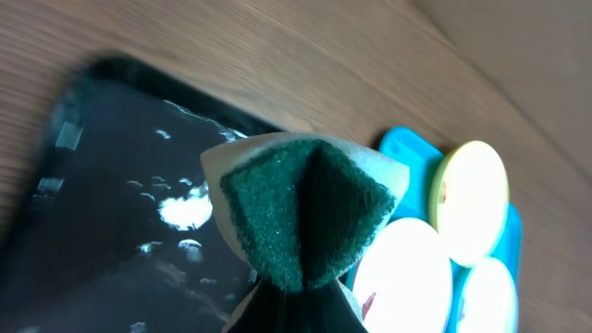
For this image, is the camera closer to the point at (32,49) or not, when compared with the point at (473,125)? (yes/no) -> yes
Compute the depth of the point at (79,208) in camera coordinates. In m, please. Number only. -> 0.212
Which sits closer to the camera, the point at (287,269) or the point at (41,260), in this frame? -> point at (287,269)
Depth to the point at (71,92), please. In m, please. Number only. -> 0.213
